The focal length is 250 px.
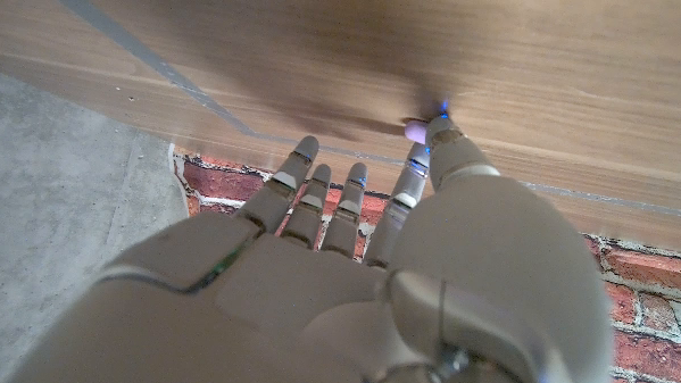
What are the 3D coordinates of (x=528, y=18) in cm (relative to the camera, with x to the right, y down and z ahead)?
(5.4, -4.5, 7.0)

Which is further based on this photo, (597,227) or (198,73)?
(597,227)

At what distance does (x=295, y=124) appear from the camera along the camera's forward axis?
0.681ft

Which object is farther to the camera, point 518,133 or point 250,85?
point 250,85

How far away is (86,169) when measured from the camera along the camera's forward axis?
34.2cm

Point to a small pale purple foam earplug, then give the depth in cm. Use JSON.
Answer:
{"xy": [415, 130], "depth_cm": 14.0}

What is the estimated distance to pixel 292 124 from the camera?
0.685 ft

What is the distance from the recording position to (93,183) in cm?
35.3

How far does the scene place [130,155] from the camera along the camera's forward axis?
0.395 meters

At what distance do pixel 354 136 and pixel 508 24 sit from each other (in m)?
0.134

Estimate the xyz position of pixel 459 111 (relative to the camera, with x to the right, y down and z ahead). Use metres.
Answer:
(0.061, -0.038, 0.127)

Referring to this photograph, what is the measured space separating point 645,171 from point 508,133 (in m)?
0.092

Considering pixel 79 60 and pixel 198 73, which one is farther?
pixel 79 60

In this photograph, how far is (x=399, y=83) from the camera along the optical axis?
115mm

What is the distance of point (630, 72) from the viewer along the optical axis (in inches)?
3.05

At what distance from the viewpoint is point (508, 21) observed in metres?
0.072

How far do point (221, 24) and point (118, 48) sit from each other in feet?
0.283

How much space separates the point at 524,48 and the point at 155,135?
487mm
